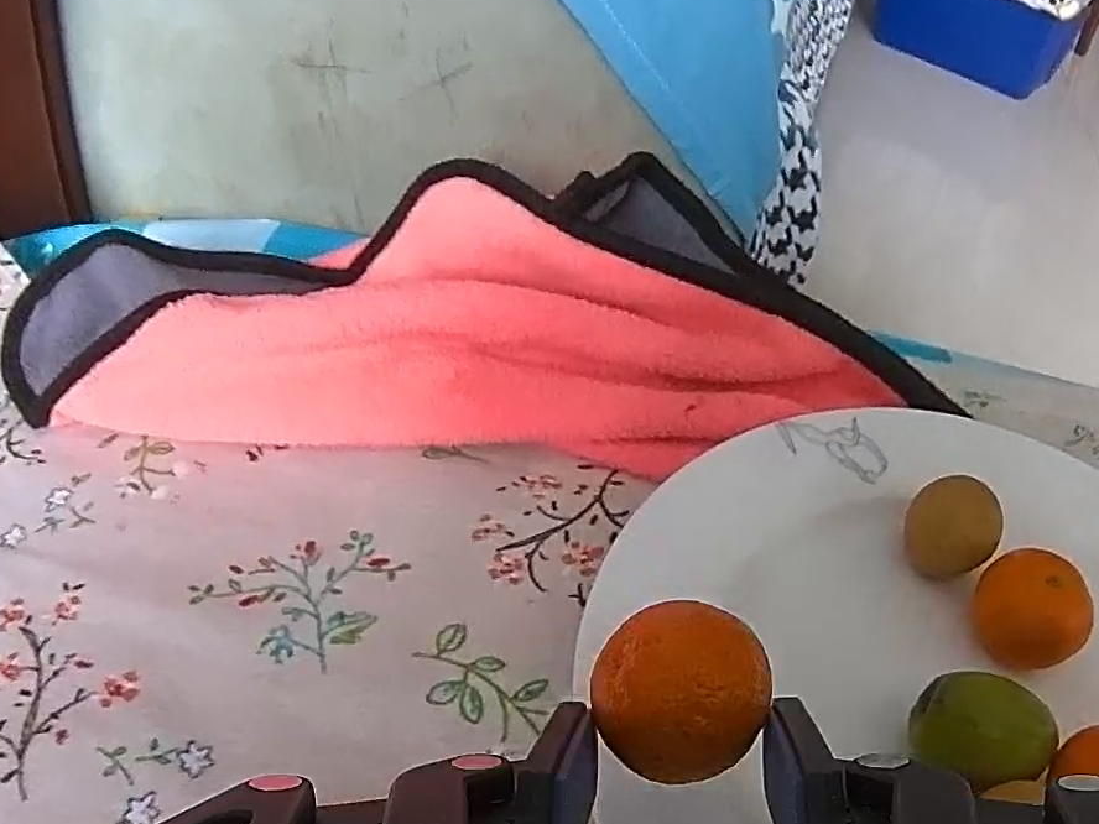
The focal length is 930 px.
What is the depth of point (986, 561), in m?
0.26
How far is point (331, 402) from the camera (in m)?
0.26
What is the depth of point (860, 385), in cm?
28.6
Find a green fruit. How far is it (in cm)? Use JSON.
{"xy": [978, 729], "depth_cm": 19.2}
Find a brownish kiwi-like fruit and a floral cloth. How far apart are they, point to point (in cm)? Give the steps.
Brownish kiwi-like fruit: at (952, 526), depth ≈ 23.9 cm
Floral cloth: at (64, 609), depth ≈ 20.5 cm
Difference across the image ≈ 23.7 cm
Depth difference = 23.9 − 20.5 = 3.4 cm
Total distance = √(difference across the image² + depth difference²) = √(23.7² + 3.4²) = 23.9 cm
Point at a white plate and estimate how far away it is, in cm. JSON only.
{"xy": [807, 501], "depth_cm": 25.6}
